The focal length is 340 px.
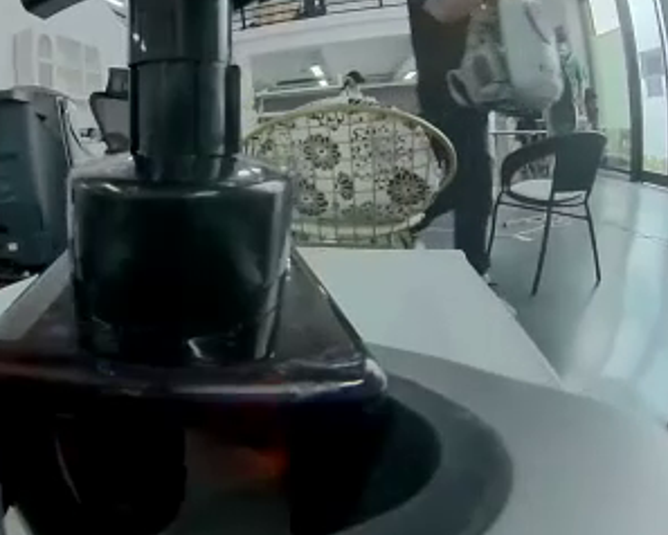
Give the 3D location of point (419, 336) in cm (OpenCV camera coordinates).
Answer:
(9.5, 7.6, 41.1)

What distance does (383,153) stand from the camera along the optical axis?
0.679 m

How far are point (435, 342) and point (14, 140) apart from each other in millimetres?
1695

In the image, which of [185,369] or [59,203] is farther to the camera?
[59,203]

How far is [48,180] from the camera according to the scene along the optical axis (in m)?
1.157

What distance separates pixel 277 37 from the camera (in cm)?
465.2

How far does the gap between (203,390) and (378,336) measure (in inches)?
13.96

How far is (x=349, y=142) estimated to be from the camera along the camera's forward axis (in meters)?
0.656

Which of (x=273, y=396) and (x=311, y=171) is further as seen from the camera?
(x=311, y=171)

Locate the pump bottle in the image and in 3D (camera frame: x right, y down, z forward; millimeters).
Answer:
(176,252), at (-35, -2, 72)

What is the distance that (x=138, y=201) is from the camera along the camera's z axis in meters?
0.066

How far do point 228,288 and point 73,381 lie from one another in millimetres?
41

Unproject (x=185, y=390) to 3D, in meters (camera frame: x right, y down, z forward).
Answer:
(-0.028, 0.026, 0.066)

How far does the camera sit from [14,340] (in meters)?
0.061

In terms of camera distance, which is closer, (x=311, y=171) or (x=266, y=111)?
(x=311, y=171)

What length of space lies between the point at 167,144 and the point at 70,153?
1829 millimetres

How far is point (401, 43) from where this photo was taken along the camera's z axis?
4.896 m

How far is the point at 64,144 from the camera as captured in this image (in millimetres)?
1235
